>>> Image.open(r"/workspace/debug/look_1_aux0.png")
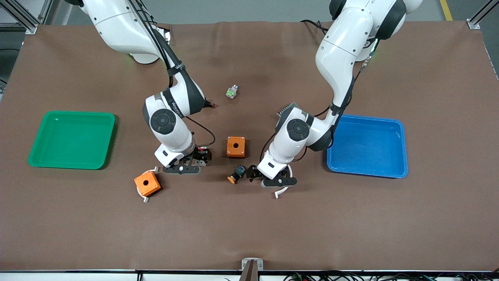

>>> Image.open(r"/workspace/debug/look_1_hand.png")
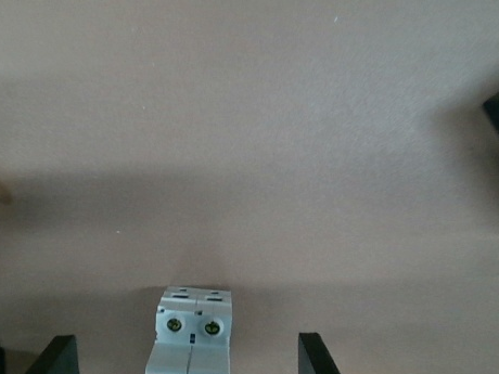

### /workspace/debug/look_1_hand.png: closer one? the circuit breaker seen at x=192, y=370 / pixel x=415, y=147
the circuit breaker seen at x=192, y=370

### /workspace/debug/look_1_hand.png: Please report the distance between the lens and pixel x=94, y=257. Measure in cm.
23.5 cm

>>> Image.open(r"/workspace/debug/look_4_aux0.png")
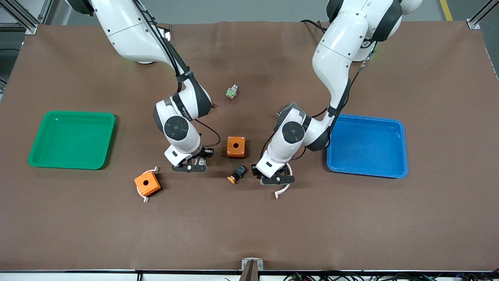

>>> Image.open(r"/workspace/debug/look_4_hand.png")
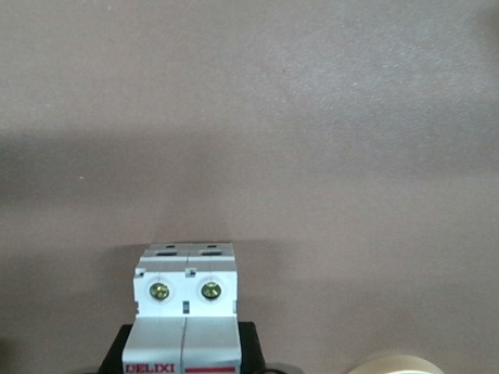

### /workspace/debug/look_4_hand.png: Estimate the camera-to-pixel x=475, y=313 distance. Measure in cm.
20.6 cm

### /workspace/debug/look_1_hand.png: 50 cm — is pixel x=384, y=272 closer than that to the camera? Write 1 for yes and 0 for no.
1

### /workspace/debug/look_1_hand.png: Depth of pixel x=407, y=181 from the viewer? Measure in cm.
23.9 cm

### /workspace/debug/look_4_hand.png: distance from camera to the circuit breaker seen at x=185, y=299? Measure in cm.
14.9 cm

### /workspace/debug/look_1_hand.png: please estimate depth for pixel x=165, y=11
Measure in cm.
22.6 cm

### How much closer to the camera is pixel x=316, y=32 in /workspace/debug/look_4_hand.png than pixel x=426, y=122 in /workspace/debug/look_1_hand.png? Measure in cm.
5.9 cm

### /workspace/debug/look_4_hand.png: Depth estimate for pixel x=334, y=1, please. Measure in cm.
17.6 cm

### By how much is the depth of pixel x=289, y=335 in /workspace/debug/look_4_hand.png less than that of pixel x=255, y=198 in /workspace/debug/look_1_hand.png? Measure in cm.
3.8 cm

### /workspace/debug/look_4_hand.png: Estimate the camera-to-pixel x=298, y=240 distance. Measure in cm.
19.1 cm

